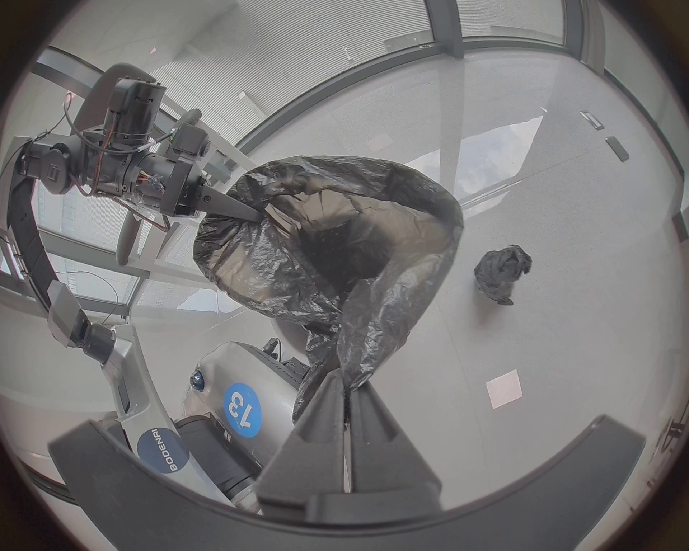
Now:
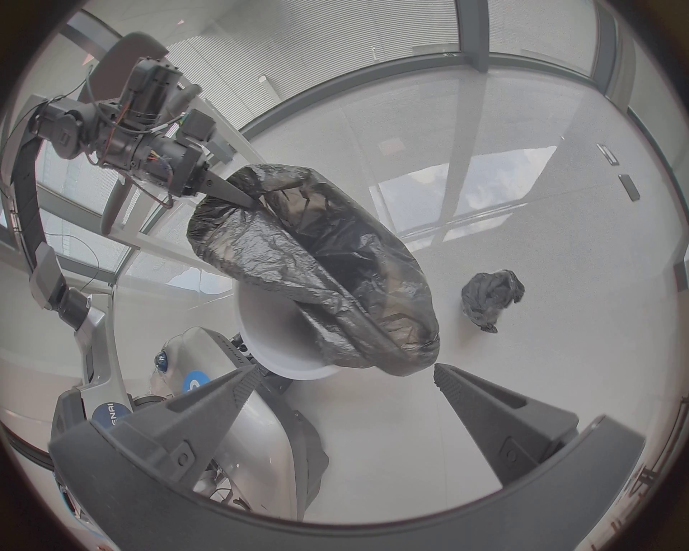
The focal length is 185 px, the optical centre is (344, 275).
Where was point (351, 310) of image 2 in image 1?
moved
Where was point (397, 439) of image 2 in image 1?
[434, 421]
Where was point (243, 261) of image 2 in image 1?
moved
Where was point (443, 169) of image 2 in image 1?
[434, 157]
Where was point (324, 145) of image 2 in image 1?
[318, 152]
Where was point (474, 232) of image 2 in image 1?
[476, 214]
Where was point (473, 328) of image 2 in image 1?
[490, 303]
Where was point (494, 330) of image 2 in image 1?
[510, 303]
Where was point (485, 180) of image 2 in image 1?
[478, 163]
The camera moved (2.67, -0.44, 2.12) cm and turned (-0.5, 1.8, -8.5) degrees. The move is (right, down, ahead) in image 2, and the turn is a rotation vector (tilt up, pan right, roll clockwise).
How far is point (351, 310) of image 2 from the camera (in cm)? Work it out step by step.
Same point in image 1: it moved, so can't triangulate
Depth by eye: about 16.2 cm
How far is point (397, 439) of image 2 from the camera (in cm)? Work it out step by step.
Same point in image 1: (434, 421)
Lens distortion: too large to triangulate
Depth by eye: about 30.5 cm
